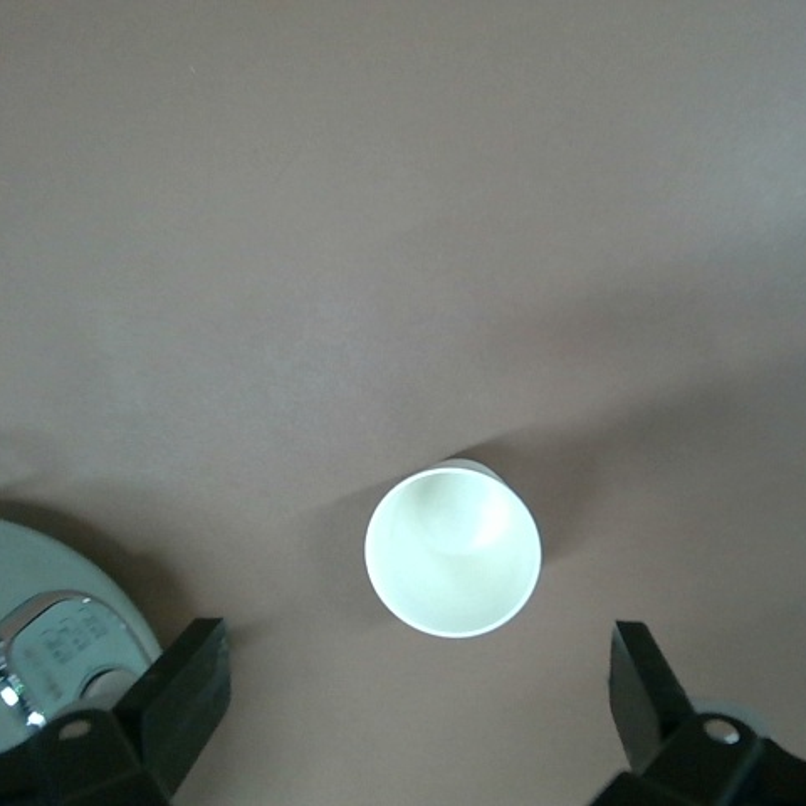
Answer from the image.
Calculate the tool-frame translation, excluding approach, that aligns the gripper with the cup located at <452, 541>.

right 0.006 m, down 0.028 m

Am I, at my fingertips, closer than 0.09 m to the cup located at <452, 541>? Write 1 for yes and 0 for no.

0

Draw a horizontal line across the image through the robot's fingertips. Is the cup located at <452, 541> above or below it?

above

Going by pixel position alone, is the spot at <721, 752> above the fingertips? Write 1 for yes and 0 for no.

0

